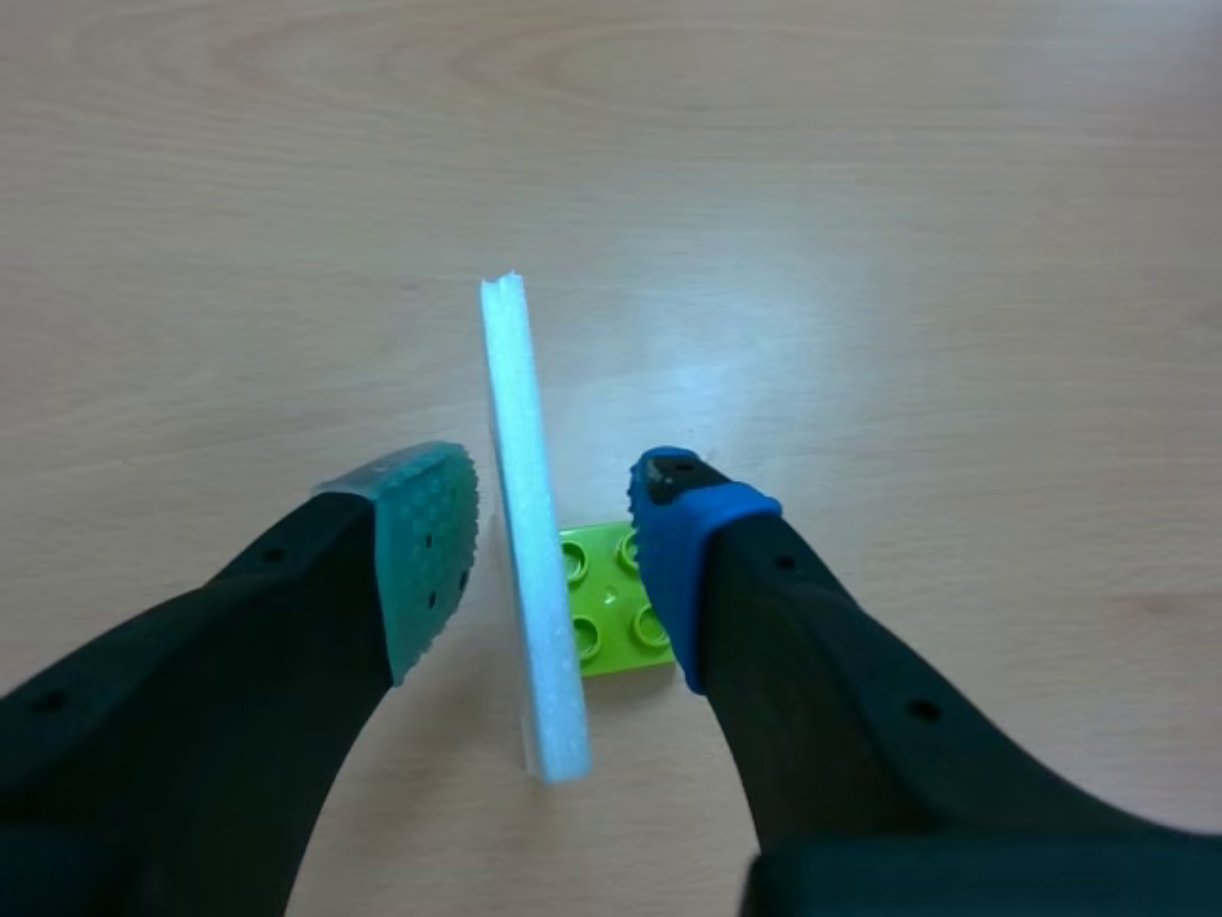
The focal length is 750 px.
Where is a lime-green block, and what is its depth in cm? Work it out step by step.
Pixel: (617, 629)
Endpoints: (600, 525), (628, 669)
Apparent size = sqrt((628 - 600)^2 + (669 - 525)^2) = 147 px
True size: about 3.3 cm
Distance from the camera = focal length * true size / apparent size = 750 * 3.3 / 147 = 16.8 cm
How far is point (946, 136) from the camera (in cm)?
26.0
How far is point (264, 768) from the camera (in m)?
0.076
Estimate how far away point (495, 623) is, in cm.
18.4
